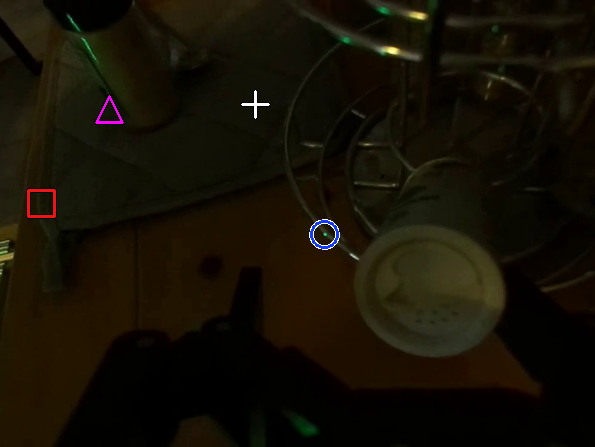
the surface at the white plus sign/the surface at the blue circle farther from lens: surface at the white plus sign
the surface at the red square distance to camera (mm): 281
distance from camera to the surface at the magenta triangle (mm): 318
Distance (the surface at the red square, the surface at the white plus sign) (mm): 148
